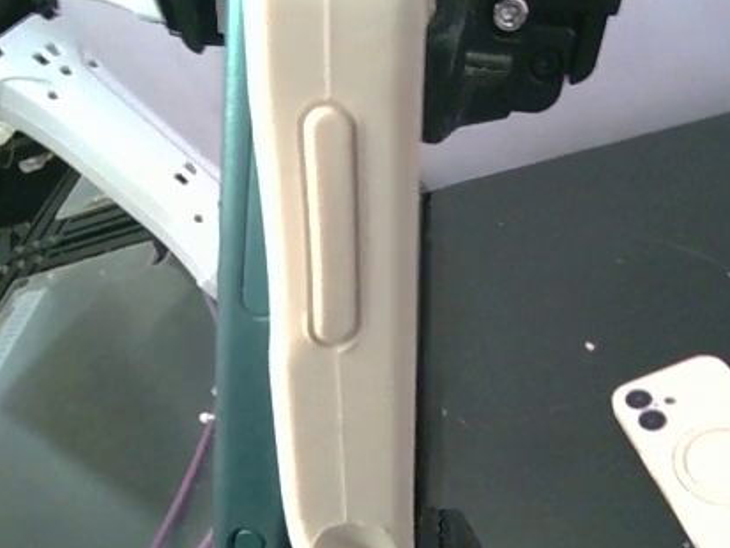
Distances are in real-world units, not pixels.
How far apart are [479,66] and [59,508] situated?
55.5cm

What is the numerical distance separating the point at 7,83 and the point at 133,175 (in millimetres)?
84

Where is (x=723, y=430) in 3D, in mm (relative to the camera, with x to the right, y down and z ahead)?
(209, 91, 393)

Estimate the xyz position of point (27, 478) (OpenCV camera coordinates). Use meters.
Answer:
(-0.300, 0.182, 0.606)

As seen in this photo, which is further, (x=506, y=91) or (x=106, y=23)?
(x=106, y=23)

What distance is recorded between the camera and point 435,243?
2.119 ft

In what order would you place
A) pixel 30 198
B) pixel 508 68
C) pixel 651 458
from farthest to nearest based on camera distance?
pixel 30 198 → pixel 651 458 → pixel 508 68

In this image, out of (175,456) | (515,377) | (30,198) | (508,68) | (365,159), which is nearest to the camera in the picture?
(365,159)

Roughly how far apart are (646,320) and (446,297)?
16.3 centimetres

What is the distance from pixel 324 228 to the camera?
5.3cm

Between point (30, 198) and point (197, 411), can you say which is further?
point (30, 198)

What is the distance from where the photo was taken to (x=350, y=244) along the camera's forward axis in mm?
54

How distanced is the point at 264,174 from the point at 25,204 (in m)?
1.475

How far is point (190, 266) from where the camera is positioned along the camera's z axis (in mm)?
447

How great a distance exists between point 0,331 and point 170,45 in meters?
0.404

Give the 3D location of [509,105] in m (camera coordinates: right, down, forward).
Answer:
(0.032, -0.037, 0.155)

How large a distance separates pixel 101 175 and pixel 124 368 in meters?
0.297

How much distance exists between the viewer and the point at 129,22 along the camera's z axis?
69.0 centimetres

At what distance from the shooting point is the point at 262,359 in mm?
65

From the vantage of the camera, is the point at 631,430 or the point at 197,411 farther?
the point at 197,411

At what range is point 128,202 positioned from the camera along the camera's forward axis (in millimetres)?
438

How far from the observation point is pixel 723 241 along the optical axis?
51.6cm

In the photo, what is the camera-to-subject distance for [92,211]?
0.988m
